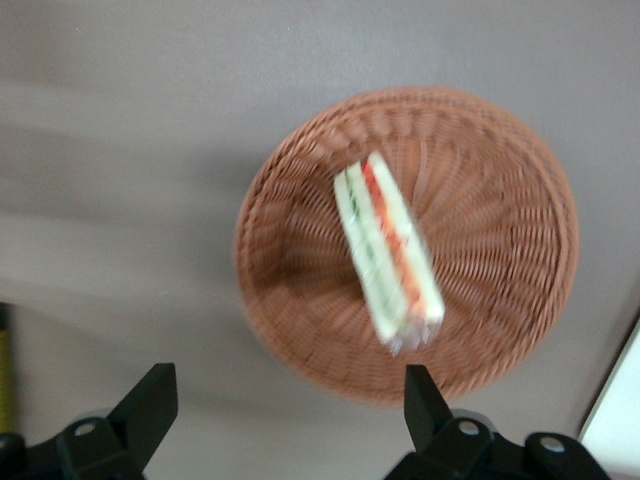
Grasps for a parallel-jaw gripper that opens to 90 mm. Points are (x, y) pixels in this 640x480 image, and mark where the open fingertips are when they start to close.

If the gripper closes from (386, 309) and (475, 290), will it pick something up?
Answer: No

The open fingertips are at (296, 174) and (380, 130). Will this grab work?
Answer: No

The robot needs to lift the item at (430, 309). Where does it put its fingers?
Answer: [[349, 312], [449, 260]]

